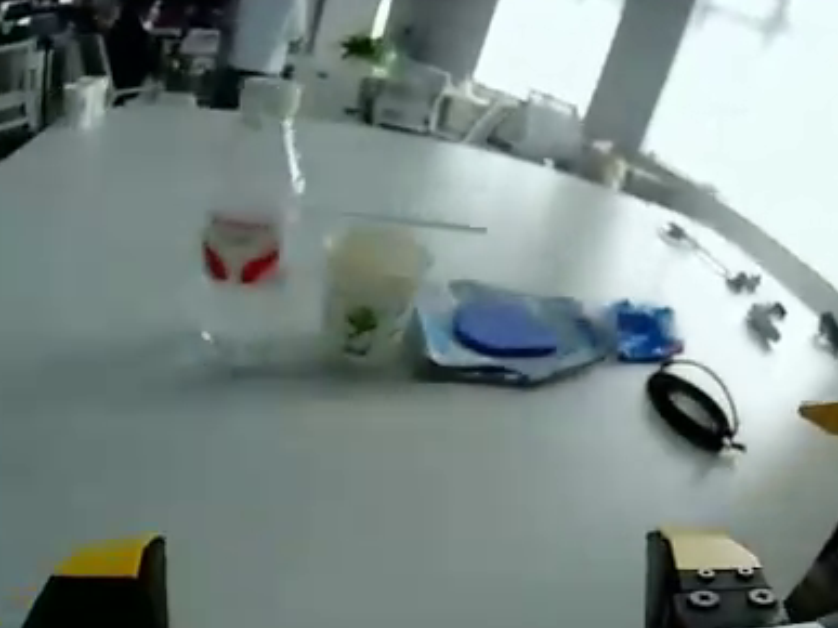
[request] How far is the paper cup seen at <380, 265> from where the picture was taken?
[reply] 11.8 inches
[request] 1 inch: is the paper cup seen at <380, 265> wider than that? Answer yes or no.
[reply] yes
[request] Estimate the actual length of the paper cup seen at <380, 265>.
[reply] 3.8 inches
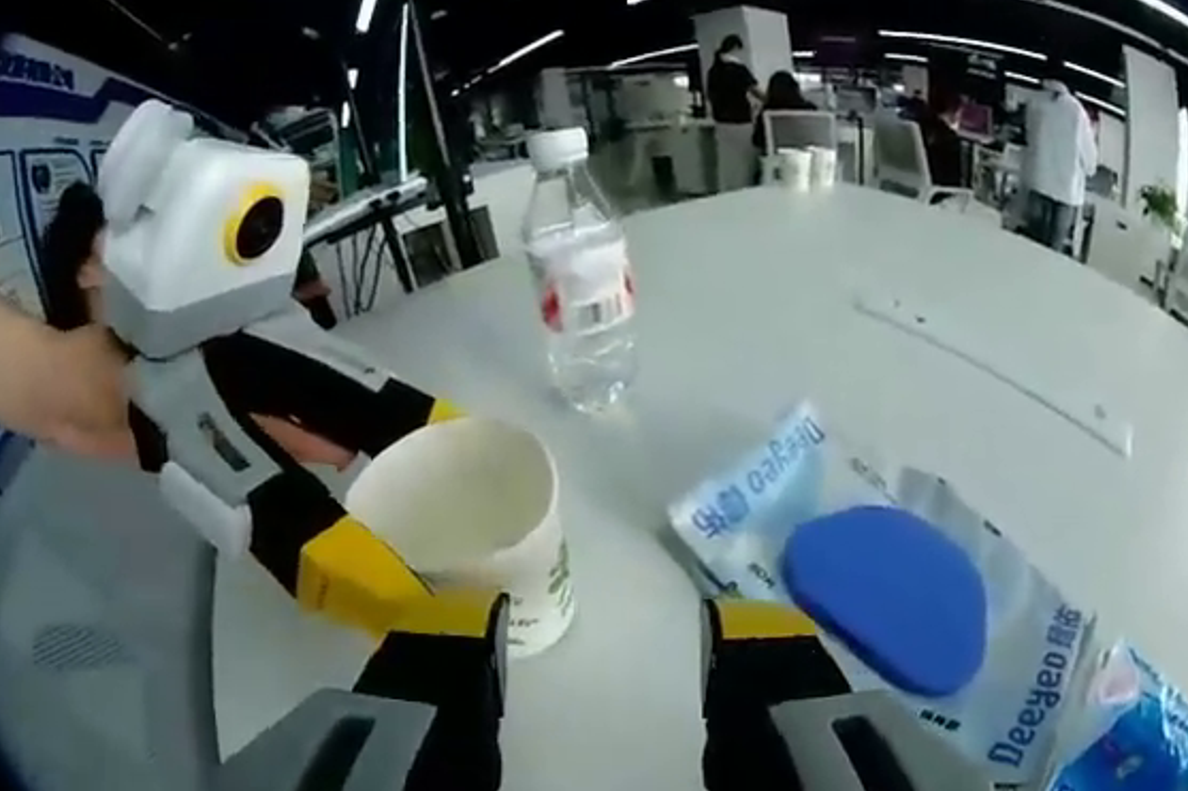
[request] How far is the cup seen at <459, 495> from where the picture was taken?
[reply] 6.0 inches
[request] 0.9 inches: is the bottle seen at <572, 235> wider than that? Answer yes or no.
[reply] yes
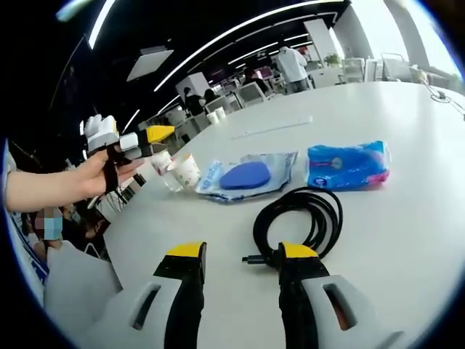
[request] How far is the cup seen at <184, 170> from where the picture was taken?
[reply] 12.9 inches
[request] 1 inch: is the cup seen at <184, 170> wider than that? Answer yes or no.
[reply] yes
